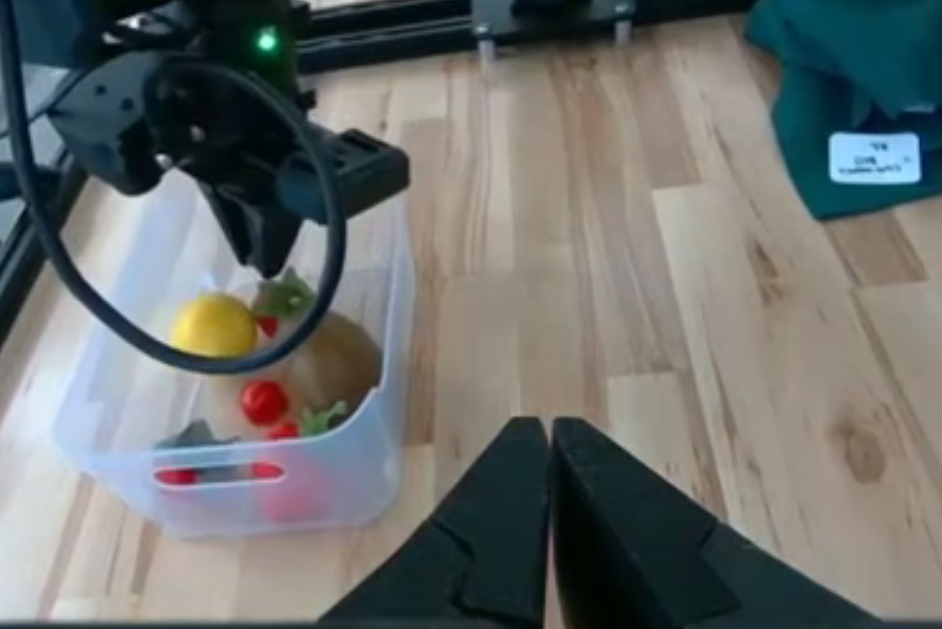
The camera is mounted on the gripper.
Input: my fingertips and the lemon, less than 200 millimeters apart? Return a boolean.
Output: False
